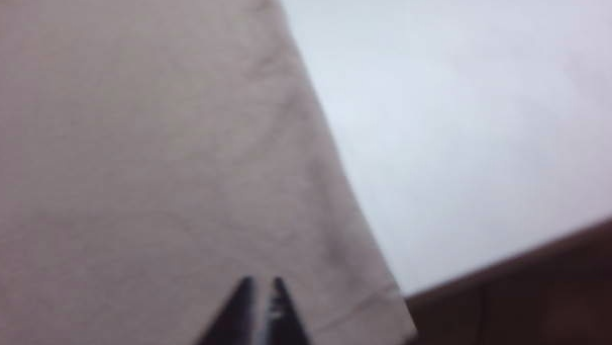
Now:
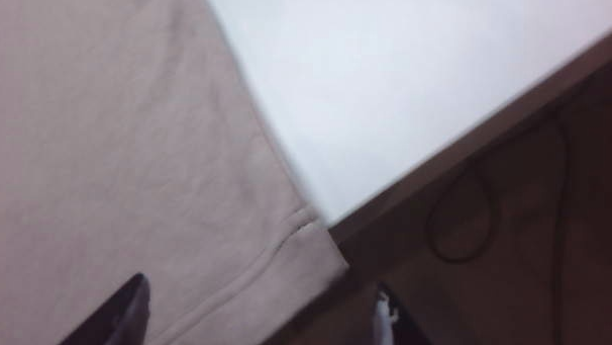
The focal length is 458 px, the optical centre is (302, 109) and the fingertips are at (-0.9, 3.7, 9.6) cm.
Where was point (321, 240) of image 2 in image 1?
[405, 304]
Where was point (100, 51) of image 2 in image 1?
[203, 104]
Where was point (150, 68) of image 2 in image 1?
[253, 131]
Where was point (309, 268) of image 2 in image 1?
[393, 324]
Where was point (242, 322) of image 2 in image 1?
out of view
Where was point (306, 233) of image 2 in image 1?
[391, 295]
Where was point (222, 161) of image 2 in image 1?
[311, 222]
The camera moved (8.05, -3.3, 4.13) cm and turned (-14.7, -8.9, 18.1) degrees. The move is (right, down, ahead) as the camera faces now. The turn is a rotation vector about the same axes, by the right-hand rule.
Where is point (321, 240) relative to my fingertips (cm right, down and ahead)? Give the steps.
Same point in image 1: (405, 304)
Lens distortion: small
With the camera's turn undone = (405, 304) rotated by (14.7, 8.9, -18.1) degrees = (511, 134)
Shift in x = 511 - 321 = 190 px
Pixels from centre = 511 - 302 = 209 px
Depth = (focal length * move right - pixels from centre * move ahead) / shift = (458 * 8.05 - 209 * 4.13) / 190 = (3686.9 - 863.17) / 190 = 2823.73 / 190 = 14.9 cm
Right of the camera = (x - centre x) * depth / focal length = (321 - 302) * 14.9 / 458 = 0.6 cm
Down from the camera = (y - centre y) * depth / focal length = (240 - 109) * 14.9 / 458 = 4.3 cm
Offset = (right, down, depth) - fingertips = (0.6, 4.3, 14.9) - (-0.9, 3.7, 9.6) = (1.5, 0.6, 5.3) cm
Would closing now pinch that exact spot? no
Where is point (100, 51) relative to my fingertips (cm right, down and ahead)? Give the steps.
Same point in image 1: (203, 104)
Lens distortion: small
With the camera's turn undone = (203, 104) rotated by (14.7, 8.9, -18.1) degrees = (258, 7)
Shift in x = 258 - 100 = 158 px
Pixels from centre = 258 - 302 = -44 px
Depth = (focal length * move right - pixels from centre * move ahead) / shift = (458 * 8.05 - (-44) * 4.13) / 158 = (3686.9 - (-181.72)) / 158 = 3868.62 / 158 = 24.5 cm
Right of the camera = (x - centre x) * depth / focal length = (100 - 302) * 24.5 / 458 = -10.8 cm
Down from the camera = (y - centre y) * depth / focal length = (51 - 109) * 24.5 / 458 = -3.1 cm
Offset = (right, down, depth) - fingertips = (-10.8, -3.1, 24.5) - (-0.9, 3.7, 9.6) = (-9.9, -6.8, 14.9) cm
Would closing now pinch that exact spot? no
